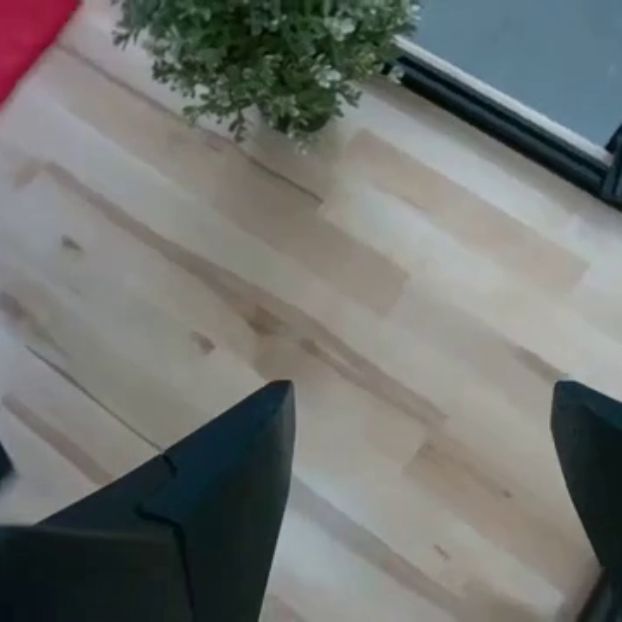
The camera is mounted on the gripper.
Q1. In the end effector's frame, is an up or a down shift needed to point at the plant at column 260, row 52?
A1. up

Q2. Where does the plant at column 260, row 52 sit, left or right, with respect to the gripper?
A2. left

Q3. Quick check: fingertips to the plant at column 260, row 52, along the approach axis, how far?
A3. roughly 27.3 centimetres

